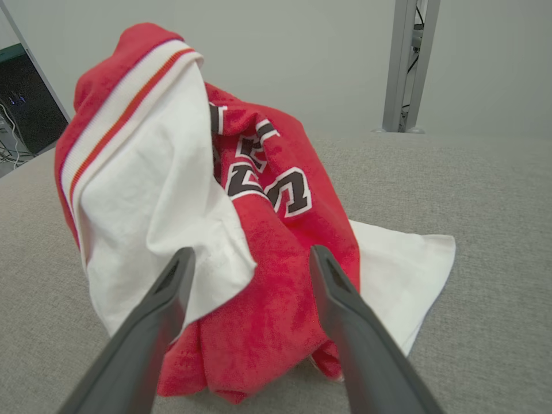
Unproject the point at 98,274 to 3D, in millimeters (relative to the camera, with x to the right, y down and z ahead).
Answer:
(-88, 33, 129)

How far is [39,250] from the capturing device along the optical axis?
0.812 ft

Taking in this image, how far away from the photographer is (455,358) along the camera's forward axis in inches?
5.55

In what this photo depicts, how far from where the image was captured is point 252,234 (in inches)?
4.53

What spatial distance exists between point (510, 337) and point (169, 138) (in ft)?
0.626

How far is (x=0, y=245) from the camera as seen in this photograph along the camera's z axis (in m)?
0.266

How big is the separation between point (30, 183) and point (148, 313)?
446 millimetres

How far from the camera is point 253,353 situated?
10.1cm

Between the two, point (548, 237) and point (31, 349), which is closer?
point (31, 349)

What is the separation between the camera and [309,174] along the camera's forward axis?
0.146 m

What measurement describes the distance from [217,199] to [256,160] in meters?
0.034

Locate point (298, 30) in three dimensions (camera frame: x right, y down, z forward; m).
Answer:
(0.041, -0.336, 0.569)

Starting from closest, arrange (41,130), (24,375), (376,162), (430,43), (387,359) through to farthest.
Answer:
1. (387,359)
2. (24,375)
3. (376,162)
4. (430,43)
5. (41,130)

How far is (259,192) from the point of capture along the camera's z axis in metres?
0.131

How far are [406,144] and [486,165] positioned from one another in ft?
0.265

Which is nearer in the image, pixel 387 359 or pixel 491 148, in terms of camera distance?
pixel 387 359

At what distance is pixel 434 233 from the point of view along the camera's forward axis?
0.208 meters

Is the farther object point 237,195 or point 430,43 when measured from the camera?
point 430,43

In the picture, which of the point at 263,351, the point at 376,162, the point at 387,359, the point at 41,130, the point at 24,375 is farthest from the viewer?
the point at 41,130

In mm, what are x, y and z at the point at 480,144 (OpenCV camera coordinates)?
(215, -66, 322)

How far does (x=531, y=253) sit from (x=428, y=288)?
7.7 cm

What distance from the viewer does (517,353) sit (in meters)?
0.140

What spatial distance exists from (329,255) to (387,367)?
4.1 cm
